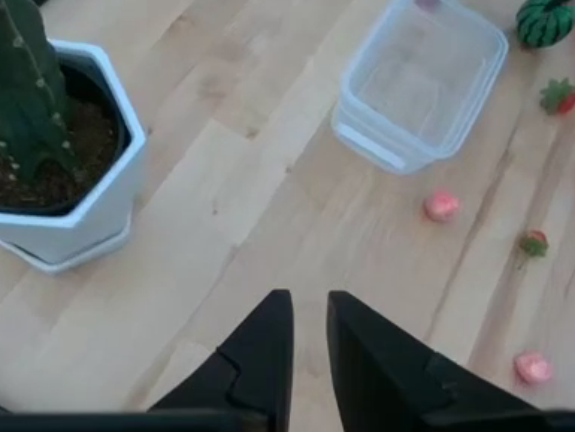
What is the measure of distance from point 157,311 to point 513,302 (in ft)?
1.118

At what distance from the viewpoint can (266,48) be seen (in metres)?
0.516

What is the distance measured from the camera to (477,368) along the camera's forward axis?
449 mm

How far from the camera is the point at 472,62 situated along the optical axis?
53.7 cm

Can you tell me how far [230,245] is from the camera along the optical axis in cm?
43.6

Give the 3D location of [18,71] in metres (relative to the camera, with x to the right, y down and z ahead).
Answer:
(-0.121, -0.065, 0.214)

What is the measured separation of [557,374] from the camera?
46.5 cm

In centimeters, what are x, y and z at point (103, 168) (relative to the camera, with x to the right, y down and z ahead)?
(-11.9, -3.1, 30.9)

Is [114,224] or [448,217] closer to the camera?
[114,224]

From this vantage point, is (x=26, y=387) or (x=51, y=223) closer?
(x=51, y=223)

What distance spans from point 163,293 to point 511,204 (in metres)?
0.369

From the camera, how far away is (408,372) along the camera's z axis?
0.068m

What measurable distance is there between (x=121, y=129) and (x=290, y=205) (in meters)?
0.194

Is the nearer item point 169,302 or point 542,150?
point 169,302

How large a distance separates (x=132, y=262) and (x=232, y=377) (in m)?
0.368

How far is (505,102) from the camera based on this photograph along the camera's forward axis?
56.5 centimetres

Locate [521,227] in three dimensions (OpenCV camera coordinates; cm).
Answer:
(24.4, 1.3, 51.2)

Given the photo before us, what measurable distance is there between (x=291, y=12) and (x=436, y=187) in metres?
0.248

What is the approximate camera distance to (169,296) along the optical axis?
40.9 cm

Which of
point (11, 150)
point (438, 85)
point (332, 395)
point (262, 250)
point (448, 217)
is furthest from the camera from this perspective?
point (438, 85)

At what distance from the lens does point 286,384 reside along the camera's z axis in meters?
0.079

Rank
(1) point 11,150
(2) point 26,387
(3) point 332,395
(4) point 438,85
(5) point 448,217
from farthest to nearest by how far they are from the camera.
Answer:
(4) point 438,85 → (5) point 448,217 → (3) point 332,395 → (2) point 26,387 → (1) point 11,150

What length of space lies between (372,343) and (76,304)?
0.367 m
